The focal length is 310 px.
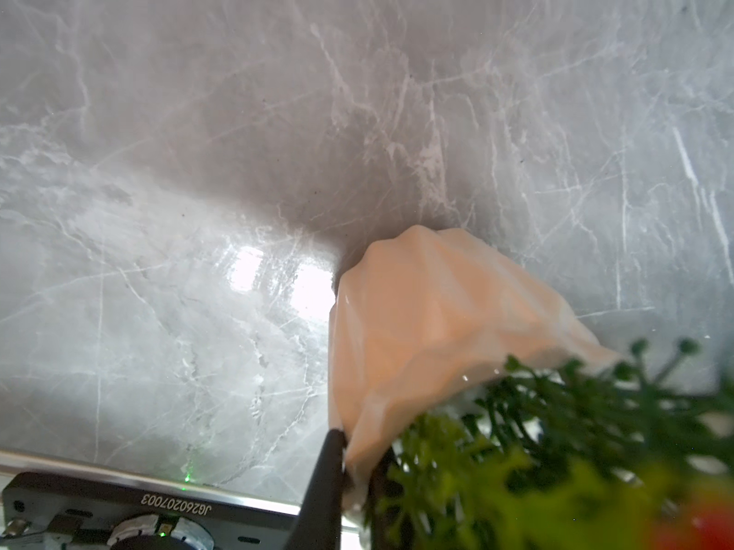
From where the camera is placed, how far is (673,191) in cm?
15.4

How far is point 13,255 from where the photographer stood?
0.461 ft

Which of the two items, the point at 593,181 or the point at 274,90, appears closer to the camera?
the point at 274,90

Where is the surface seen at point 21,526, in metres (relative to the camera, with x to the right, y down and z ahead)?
(-0.220, 0.151, 0.193)

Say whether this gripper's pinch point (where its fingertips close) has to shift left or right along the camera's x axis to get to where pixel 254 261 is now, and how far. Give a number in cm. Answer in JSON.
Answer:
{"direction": "left", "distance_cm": 5.3}

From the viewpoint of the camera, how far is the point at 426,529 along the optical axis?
64 millimetres

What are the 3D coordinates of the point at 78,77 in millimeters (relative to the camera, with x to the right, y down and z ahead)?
(-114, -73, 117)

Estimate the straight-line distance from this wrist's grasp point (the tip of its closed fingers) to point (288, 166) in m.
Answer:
0.107

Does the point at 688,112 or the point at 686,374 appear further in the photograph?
the point at 686,374

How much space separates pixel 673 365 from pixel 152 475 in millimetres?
332

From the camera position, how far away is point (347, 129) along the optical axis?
0.132 meters

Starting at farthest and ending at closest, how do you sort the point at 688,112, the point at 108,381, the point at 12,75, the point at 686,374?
1. the point at 686,374
2. the point at 108,381
3. the point at 688,112
4. the point at 12,75

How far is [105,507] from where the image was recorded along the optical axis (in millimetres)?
196

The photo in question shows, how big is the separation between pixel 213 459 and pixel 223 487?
0.026 m

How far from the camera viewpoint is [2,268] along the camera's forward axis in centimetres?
14.2

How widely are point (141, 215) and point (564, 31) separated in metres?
0.195

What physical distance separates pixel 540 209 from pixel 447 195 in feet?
0.155

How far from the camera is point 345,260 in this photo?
154 mm

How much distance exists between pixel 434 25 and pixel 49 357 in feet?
0.793

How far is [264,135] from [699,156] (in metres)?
0.201

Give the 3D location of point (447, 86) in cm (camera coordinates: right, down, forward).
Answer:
(3.3, -7.4, 12.9)

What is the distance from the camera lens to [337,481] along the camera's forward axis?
6.9 centimetres

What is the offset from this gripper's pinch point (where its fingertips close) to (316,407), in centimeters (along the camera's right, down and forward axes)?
(-2.9, 2.6, 9.1)

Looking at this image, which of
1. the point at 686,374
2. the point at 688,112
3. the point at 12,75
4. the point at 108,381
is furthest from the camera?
the point at 686,374

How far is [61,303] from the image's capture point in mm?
151

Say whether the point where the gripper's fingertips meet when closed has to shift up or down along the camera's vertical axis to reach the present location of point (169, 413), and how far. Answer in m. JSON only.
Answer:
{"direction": "down", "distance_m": 0.028}

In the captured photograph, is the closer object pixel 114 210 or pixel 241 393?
pixel 114 210
